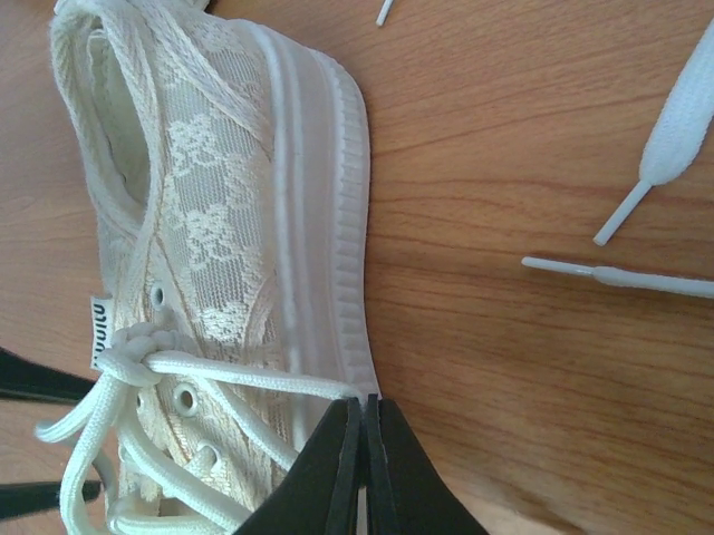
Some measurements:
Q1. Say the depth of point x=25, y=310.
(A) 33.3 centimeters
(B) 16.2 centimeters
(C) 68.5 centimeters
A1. A

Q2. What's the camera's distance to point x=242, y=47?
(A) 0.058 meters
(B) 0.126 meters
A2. B

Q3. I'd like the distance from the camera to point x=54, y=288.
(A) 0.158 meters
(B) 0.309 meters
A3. B

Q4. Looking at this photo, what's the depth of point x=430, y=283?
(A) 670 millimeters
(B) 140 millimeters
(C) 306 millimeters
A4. B

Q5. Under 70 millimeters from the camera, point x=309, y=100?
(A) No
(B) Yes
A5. A

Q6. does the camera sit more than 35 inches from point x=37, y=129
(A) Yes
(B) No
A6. B

